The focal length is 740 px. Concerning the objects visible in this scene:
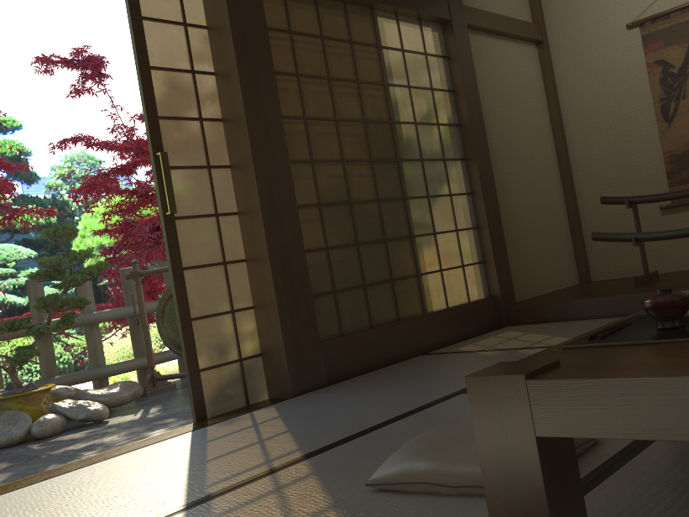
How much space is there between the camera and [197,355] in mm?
3646

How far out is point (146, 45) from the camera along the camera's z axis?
365cm

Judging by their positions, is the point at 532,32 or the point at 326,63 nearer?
the point at 326,63

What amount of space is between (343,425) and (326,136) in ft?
6.56

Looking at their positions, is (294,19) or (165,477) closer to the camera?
(165,477)

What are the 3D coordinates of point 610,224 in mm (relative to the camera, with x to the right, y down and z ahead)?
(2209, -282, 6102)

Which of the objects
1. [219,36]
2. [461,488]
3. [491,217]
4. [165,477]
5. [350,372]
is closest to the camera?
[461,488]

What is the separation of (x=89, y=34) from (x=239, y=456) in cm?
871

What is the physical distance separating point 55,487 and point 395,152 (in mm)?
2892

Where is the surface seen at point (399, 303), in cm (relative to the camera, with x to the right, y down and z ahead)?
(34, 28, 459)

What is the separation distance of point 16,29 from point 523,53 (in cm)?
665

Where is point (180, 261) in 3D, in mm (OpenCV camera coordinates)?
(-794, 13, 3629)

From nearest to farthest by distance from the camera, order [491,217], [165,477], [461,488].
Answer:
[461,488] → [165,477] → [491,217]

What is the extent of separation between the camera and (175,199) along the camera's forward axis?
12.0 ft

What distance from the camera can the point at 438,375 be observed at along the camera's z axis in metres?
3.62

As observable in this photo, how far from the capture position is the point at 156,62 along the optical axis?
370 cm

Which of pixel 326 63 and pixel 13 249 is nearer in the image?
pixel 326 63

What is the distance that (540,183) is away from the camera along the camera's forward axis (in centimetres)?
603

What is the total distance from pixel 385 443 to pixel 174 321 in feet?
11.8

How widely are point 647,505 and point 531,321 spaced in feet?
12.0

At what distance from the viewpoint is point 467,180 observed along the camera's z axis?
209 inches

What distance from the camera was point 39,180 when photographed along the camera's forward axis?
943cm

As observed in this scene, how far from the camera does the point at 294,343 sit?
382 cm
